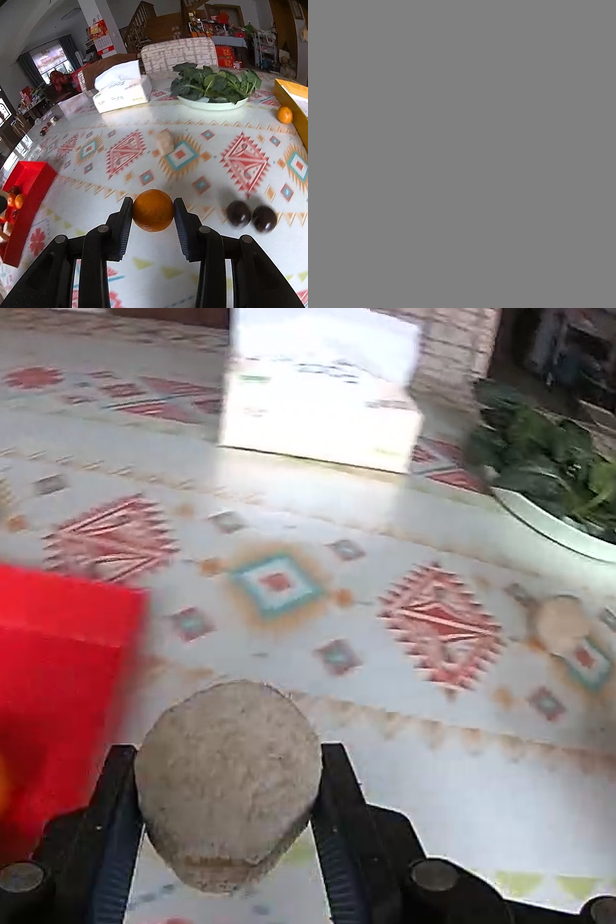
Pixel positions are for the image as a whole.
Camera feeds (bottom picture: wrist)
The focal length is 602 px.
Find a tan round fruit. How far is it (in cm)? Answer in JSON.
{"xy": [228, 787], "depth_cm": 10.8}
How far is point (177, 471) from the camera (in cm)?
38.3
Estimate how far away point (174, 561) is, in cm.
31.4
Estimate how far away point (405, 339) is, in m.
0.389
